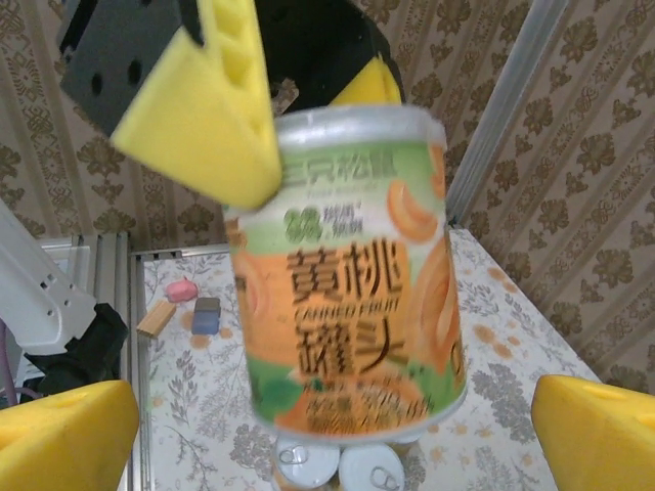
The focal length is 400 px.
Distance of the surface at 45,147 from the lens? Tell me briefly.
Maybe 59 centimeters.
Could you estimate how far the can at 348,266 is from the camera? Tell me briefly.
Looks like 10 centimeters.
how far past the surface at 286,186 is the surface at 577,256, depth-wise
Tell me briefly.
Close to 62 centimeters.
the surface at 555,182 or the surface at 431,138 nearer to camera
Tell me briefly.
Pretty sure it's the surface at 431,138.
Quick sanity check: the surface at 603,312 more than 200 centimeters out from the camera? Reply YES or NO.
NO
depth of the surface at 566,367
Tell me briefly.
It's 69 centimeters away.
